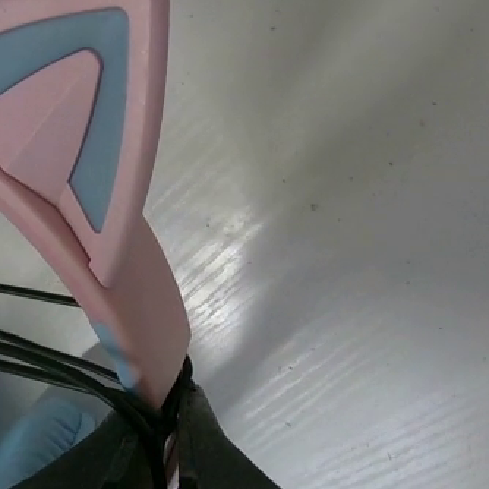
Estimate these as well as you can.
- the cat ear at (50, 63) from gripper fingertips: 89 millimeters.
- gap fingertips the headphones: 87 millimeters.
